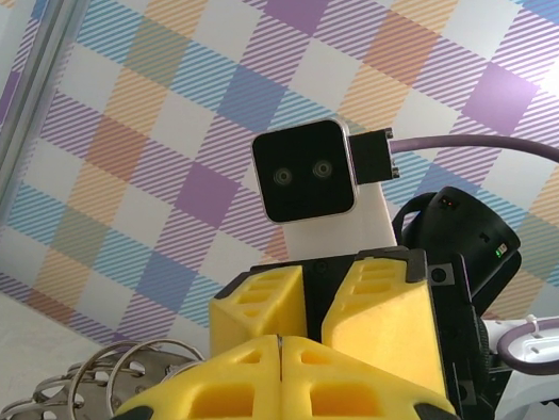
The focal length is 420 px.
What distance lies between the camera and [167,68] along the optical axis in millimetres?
684

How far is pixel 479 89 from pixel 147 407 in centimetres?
71.1

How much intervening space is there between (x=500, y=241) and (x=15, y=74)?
730 millimetres

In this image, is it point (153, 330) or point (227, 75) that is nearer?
point (227, 75)

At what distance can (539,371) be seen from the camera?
278mm

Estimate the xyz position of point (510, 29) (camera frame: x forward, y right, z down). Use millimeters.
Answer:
(632, 355, -278)

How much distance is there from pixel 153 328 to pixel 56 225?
255mm

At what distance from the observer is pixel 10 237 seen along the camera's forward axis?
2.482ft

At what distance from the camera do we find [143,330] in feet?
2.51

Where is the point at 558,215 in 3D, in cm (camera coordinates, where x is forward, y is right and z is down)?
(67.7, 45.5, 0.9)

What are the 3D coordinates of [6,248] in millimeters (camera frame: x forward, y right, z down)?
(761, -501, 71)

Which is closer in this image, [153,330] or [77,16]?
[77,16]

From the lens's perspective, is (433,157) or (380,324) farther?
(433,157)

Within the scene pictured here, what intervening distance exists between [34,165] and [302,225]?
2.299ft

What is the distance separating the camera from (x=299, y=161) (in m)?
0.18

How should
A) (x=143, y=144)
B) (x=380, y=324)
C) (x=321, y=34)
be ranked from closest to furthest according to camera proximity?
(x=380, y=324), (x=321, y=34), (x=143, y=144)

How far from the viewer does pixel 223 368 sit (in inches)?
2.98

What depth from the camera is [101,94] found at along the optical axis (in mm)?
699

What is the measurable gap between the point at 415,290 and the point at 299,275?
56 millimetres

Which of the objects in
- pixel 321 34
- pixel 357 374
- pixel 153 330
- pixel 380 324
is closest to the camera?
pixel 357 374

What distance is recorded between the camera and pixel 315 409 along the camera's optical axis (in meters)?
0.07

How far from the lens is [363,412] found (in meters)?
0.07

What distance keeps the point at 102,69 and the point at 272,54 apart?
0.939ft
